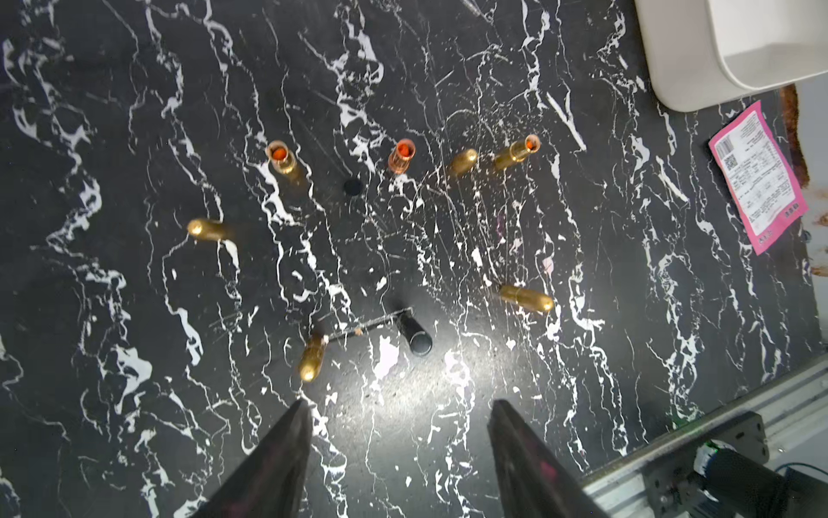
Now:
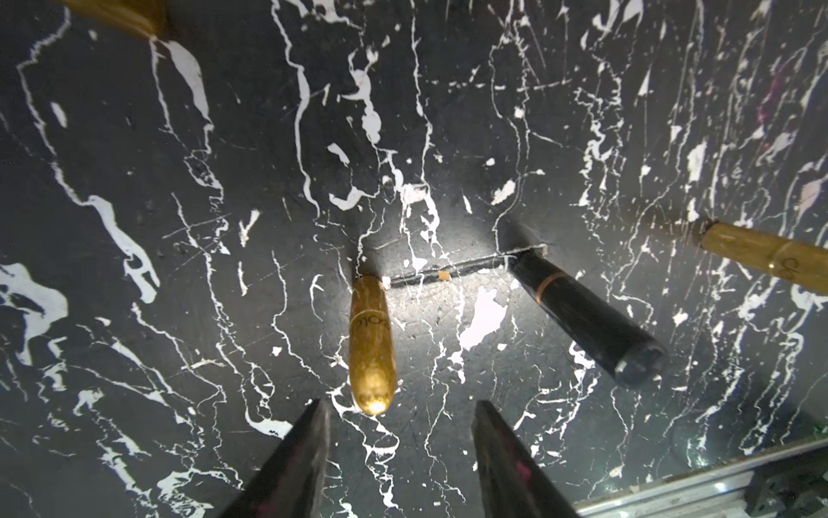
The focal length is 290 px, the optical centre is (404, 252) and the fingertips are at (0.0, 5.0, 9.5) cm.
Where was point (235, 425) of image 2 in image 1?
[234, 453]
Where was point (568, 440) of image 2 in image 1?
[472, 450]
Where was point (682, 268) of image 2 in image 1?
[496, 312]
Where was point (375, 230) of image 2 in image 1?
[317, 310]
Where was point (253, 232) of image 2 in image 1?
[254, 318]
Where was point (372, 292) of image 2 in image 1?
[315, 342]
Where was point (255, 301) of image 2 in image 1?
[253, 358]
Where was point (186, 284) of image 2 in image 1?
[217, 351]
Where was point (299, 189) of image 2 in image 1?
[278, 294]
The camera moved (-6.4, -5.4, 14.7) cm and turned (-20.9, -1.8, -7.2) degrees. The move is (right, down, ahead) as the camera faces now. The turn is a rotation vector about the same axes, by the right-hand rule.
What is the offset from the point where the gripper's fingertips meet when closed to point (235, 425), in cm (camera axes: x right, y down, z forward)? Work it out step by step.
Same point in image 1: (234, 453)
Lens distortion: small
Without the rotation = (234, 453) rotated by (20.9, 1.8, 7.2) degrees = (255, 304)
Parallax in y = 304 − 425 = -121 px
Pixels from centre = 304 − 252 = 52 px
Depth = (focal length × move down − pixels from centre × move ahead) / parallax = (290 × (-5.4) − 52 × 14.7) / (-121) = (-1566 − 764.4) / (-121) = -2330.4 / (-121) = 19.3 cm
Right of the camera ≈ -11.3 cm
Down from the camera ≈ 10.8 cm
From the fingertips = (right, down, depth) − fingertips = (-11.3, 10.8, 19.3) − (0.0, 5.0, 9.5) = (-11.3, 5.8, 9.8) cm
Between the fingers? no
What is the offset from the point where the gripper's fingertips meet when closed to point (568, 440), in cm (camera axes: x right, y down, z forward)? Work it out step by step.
Same point in image 1: (472, 450)
Lens distortion: small
Without the rotation = (472, 450) rotated by (20.9, 1.8, 7.2) degrees = (455, 328)
Parallax in x = 455 − 568 = -113 px
Pixels from centre = 455 − 404 = 51 px
Depth = (focal length × move right − pixels from centre × move ahead) / parallax = (290 × (-6.4) − 51 × 14.7) / (-113) = (-1856 − 749.7) / (-113) = -2605.7 / (-113) = 23.1 cm
Right of the camera ≈ 13.1 cm
Down from the camera ≈ 14.0 cm
From the fingertips = (right, down, depth) − fingertips = (13.1, 14.0, 23.1) − (0.0, 5.0, 9.5) = (13.1, 9.0, 13.6) cm
Between the fingers? no
